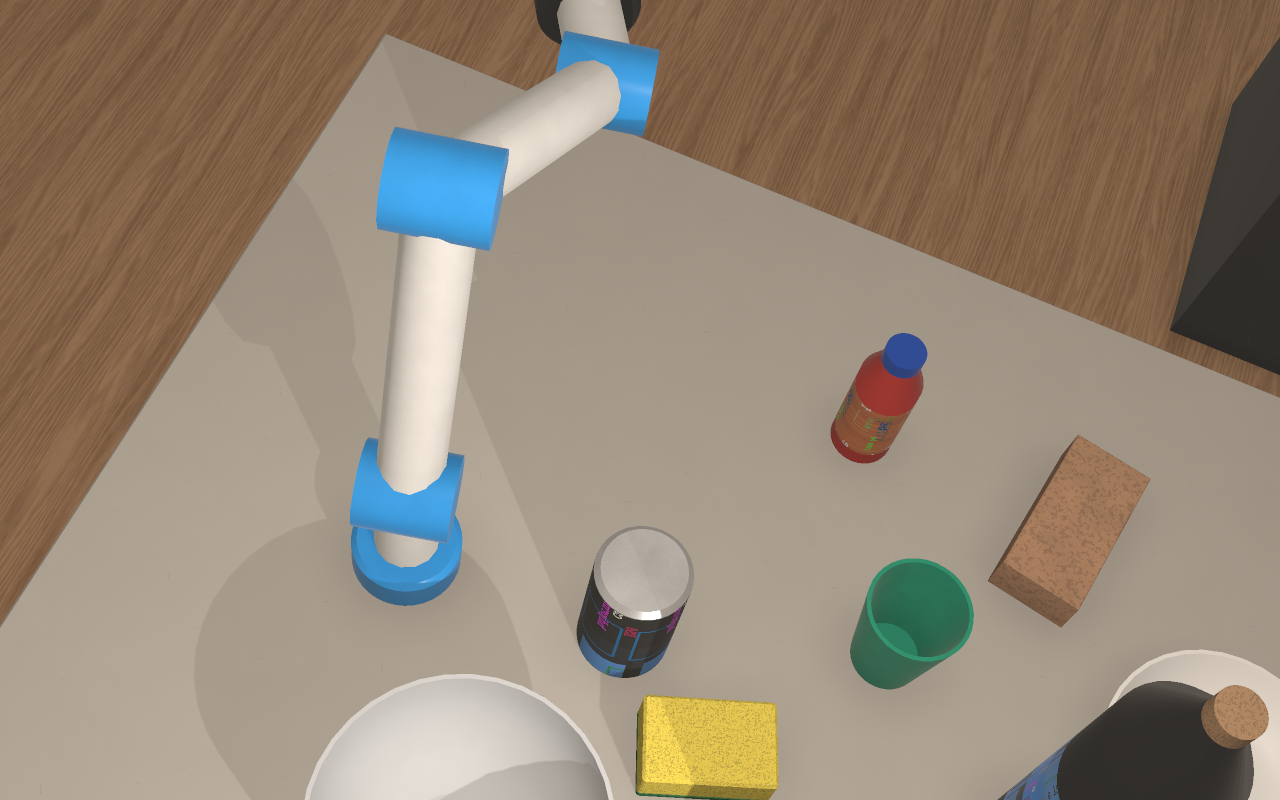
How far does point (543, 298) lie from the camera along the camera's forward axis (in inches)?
51.28

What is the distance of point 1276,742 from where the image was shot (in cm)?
119.2

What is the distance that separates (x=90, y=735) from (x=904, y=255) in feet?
2.40

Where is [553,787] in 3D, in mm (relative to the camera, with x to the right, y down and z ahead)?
(-57, 257, 1093)

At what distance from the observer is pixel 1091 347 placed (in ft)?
4.43

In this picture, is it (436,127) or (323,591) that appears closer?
(323,591)

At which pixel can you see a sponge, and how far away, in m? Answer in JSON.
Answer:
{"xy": [706, 748], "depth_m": 1.106}

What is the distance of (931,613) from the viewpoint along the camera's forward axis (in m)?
1.17

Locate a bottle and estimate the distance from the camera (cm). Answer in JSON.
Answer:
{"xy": [1157, 749], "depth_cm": 90.7}

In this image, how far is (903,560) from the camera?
1133 millimetres

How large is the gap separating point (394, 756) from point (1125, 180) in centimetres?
161.7

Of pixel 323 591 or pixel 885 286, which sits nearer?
pixel 323 591

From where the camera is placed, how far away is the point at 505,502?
1.21 meters

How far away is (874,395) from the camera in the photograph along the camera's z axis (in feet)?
3.90

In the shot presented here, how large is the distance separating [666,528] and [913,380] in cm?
21.1

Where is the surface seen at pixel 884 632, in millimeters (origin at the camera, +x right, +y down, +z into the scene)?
(178, 169, 1201)

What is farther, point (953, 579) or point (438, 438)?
point (953, 579)

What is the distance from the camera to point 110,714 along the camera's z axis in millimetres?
1102

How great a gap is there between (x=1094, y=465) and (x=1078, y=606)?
0.390 ft
